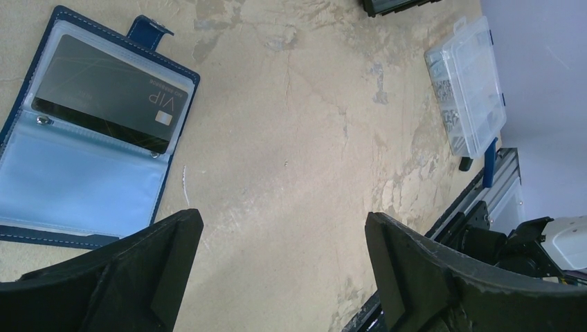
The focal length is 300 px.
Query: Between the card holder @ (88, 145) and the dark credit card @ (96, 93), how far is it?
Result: 0.037 metres.
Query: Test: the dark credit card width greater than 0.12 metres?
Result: Nope.
